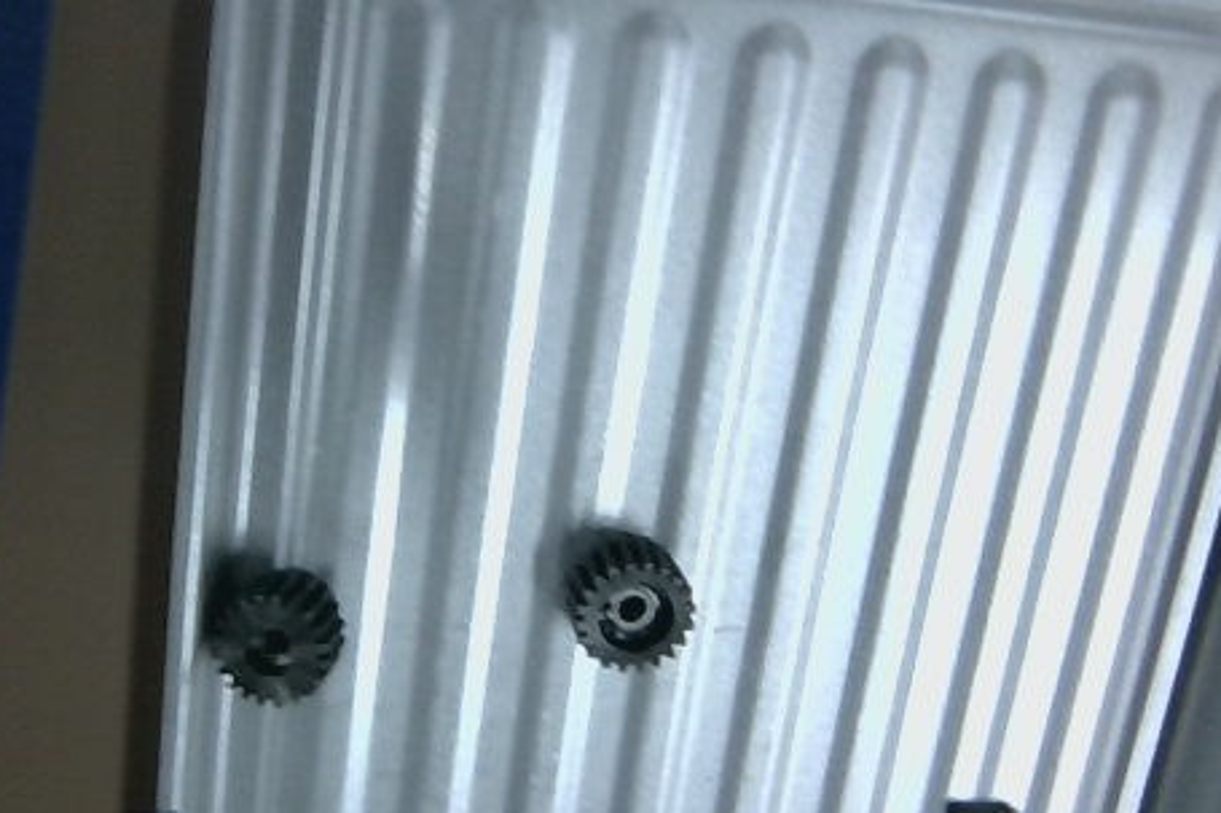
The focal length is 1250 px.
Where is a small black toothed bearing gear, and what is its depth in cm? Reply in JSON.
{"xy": [631, 602], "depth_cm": 22.1}
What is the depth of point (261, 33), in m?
0.200
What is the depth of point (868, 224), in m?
0.212
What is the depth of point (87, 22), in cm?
20.2
